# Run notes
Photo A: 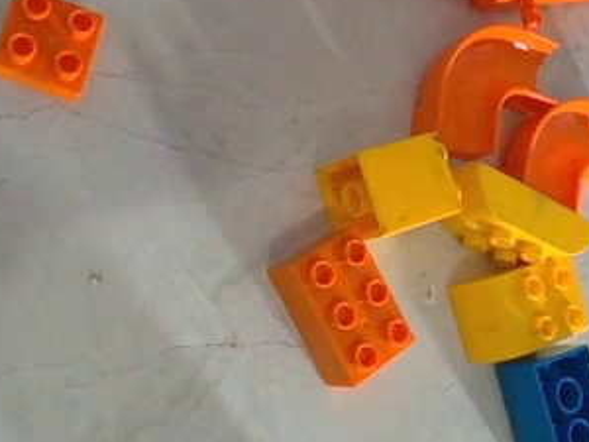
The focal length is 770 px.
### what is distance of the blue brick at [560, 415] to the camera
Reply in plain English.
Its depth is about 31.8 centimetres.

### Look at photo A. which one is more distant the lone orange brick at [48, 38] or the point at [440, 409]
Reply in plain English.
The point at [440, 409] is deeper.

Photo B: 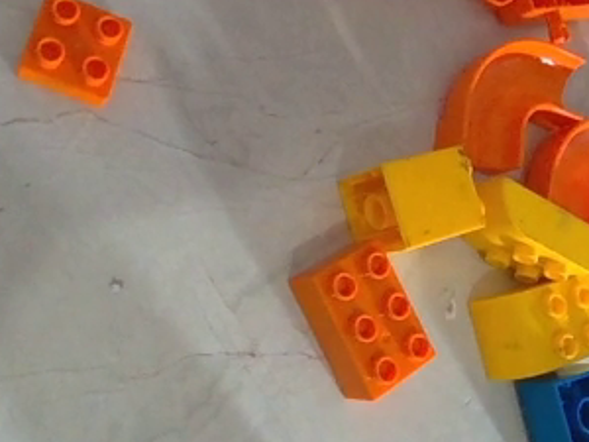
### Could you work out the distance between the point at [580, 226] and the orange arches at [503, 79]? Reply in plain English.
Best guess: 7.0 centimetres.

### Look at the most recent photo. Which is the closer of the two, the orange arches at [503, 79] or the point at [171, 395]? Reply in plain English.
It looks like the point at [171, 395] is nearer.

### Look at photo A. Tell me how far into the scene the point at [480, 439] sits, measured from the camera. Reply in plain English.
Close to 32.0 centimetres.

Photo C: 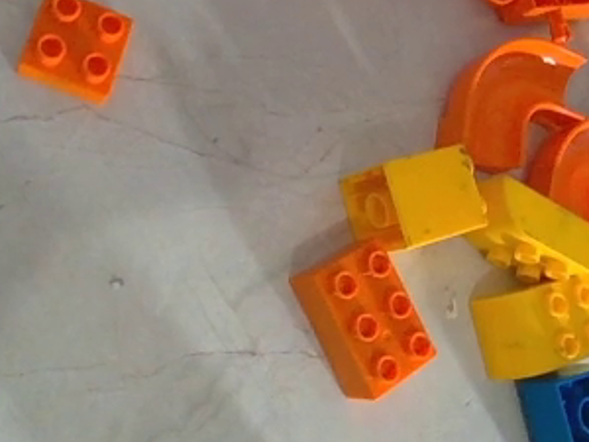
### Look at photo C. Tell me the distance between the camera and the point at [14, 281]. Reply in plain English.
I'd estimate 24.0 centimetres.

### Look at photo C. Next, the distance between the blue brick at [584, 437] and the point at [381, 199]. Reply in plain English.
About 12.4 centimetres.

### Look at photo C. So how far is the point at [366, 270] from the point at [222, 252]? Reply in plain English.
My estimate is 5.1 centimetres.

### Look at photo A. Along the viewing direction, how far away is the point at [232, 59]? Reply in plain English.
The camera is 29.3 centimetres from the point at [232, 59].

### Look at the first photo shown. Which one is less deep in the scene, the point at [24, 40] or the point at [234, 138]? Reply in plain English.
Closer: the point at [24, 40]

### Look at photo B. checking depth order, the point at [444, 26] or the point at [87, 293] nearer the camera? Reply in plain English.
Going with the point at [87, 293].

